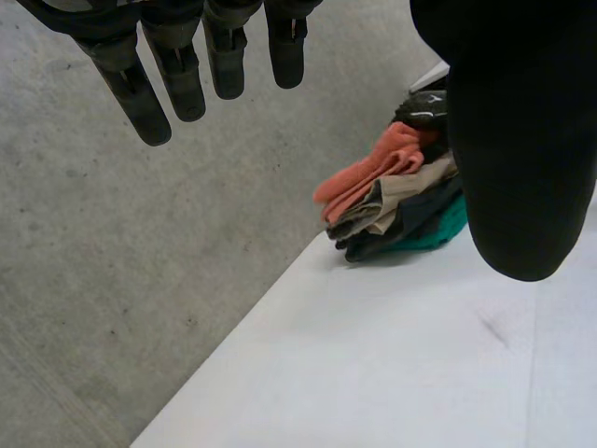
The distance from the camera to the surface at [314, 107] is 1113 mm.
The surface at [256, 68] has a depth from the camera of 969 mm.
The depth of the surface at [124, 278] is 619 mm.
The range from the camera to the surface at [27, 352] is 507 mm.
The camera sees the surface at [442, 228] at a depth of 554 mm.
The photo places the surface at [106, 101] at a depth of 666 mm.
